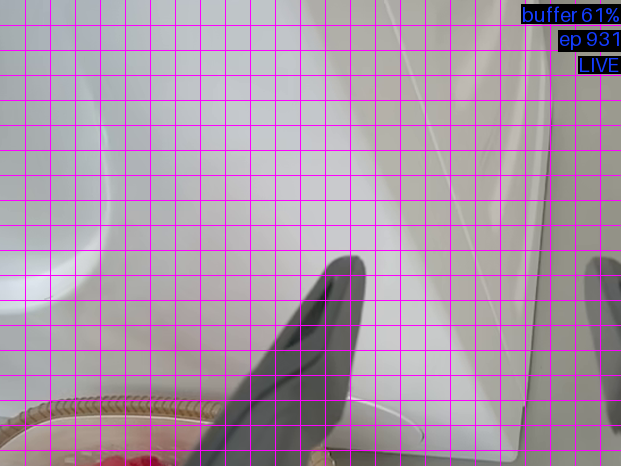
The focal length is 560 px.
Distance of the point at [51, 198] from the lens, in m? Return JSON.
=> {"value_m": 0.323}
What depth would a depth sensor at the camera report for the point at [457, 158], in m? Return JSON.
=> {"value_m": 0.279}
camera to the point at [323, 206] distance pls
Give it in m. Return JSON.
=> {"value_m": 0.222}
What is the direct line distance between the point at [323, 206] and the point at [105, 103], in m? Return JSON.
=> {"value_m": 0.083}
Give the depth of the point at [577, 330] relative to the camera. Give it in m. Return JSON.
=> {"value_m": 0.467}
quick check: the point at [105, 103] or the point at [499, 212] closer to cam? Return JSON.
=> {"value": "point at [105, 103]"}
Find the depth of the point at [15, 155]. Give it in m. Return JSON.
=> {"value_m": 0.303}
